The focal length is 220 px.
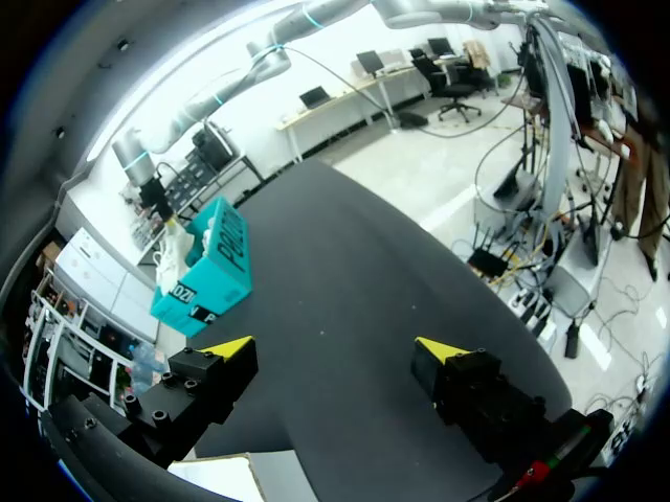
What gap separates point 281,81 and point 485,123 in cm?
270.0

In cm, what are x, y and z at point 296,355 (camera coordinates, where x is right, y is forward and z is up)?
(-7.0, 36.4, -17.6)

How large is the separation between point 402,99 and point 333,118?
4.463 ft

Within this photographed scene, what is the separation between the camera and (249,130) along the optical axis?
8.253ft

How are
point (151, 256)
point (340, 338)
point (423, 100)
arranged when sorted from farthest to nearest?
point (423, 100) → point (151, 256) → point (340, 338)

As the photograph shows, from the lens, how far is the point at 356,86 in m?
2.327

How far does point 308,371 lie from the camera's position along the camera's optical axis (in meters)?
0.335

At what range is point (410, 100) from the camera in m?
3.078

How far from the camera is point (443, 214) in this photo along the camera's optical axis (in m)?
1.401

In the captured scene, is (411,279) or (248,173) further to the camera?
(248,173)

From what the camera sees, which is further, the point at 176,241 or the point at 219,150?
the point at 219,150

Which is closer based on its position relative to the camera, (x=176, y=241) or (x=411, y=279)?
(x=411, y=279)

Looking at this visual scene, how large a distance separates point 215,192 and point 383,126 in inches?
107.51

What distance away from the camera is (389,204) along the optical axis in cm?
50.2

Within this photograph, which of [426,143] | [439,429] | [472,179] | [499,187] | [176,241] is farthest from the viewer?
[426,143]

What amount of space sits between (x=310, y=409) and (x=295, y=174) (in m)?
0.876

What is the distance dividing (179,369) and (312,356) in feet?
1.039

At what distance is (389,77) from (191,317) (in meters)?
3.288

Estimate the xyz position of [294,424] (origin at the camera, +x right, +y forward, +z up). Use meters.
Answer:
(-0.066, 0.279, -0.271)

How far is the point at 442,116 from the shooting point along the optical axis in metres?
2.374

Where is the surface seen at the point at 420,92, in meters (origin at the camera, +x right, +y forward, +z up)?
(1.549, 3.001, 3.008)

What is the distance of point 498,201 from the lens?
2.719 feet

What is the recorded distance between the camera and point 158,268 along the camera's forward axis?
487mm
